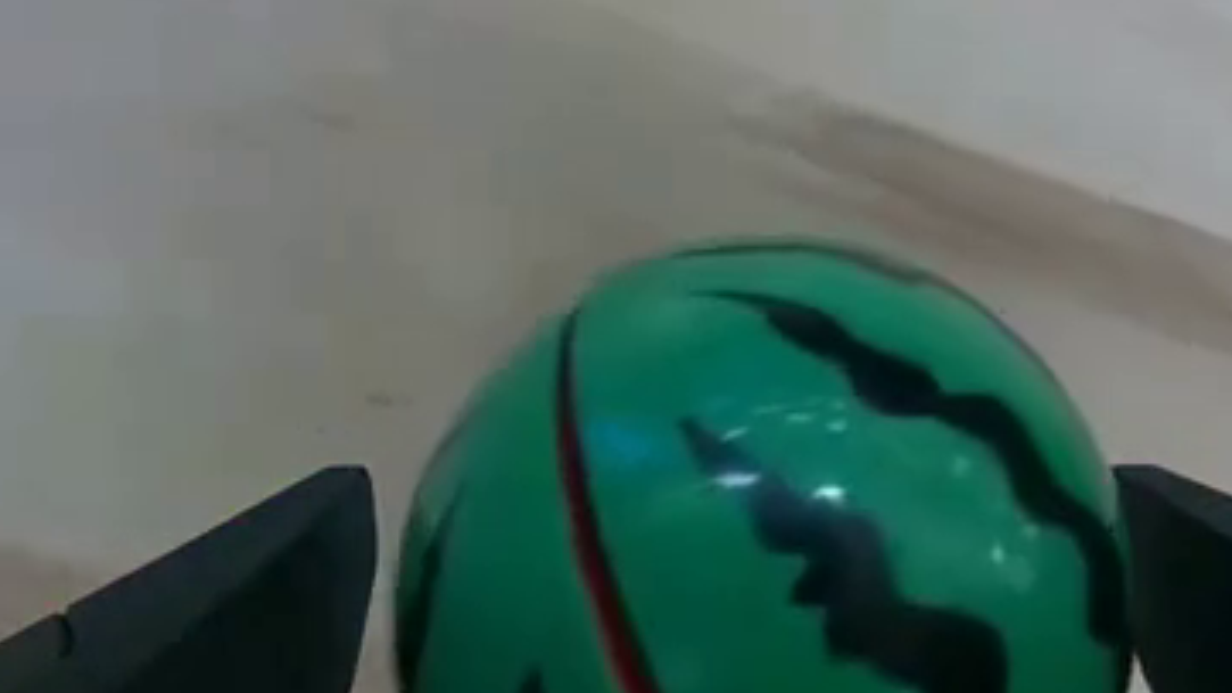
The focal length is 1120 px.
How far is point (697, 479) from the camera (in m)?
0.075
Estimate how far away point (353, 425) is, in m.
0.122
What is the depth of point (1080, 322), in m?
0.129
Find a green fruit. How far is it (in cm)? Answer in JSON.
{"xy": [766, 551], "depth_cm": 7.3}
